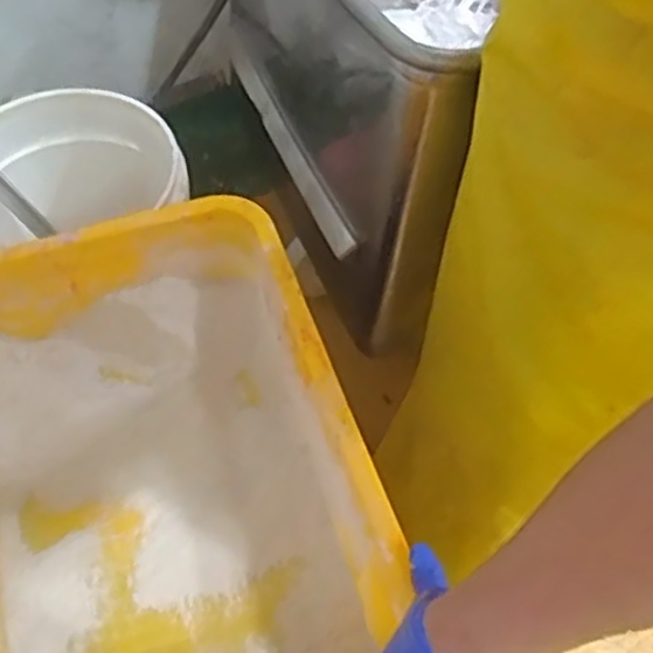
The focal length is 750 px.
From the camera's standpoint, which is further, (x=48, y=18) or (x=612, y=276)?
(x=48, y=18)

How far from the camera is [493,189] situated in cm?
64.5

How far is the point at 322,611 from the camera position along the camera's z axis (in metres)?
0.686

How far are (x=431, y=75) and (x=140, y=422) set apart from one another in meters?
0.445

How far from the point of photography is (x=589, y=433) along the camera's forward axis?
2.049ft

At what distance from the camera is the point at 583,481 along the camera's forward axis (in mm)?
357

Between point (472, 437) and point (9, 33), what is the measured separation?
1.001 metres

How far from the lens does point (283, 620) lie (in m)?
0.682

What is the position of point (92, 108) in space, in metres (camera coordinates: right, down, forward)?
(-0.304, -0.279, 0.962)

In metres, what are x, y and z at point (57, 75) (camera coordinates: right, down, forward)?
(-0.478, -0.442, 1.317)

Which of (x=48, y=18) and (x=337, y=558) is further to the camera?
(x=48, y=18)

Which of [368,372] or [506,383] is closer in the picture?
[506,383]

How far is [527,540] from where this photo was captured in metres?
0.377

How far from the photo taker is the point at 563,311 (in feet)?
2.037

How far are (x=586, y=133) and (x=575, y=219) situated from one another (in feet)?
0.206

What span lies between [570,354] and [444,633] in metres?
0.283

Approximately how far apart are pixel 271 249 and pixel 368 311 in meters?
0.391

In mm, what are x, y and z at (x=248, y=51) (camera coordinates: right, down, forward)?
(-124, -409, 1173)

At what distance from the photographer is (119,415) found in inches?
31.15

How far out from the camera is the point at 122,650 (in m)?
0.659

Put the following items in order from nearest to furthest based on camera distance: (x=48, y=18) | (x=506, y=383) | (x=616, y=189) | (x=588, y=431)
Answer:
1. (x=616, y=189)
2. (x=588, y=431)
3. (x=506, y=383)
4. (x=48, y=18)

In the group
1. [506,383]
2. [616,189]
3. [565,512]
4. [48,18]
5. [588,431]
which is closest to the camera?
[565,512]

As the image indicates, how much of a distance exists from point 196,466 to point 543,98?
0.462 metres
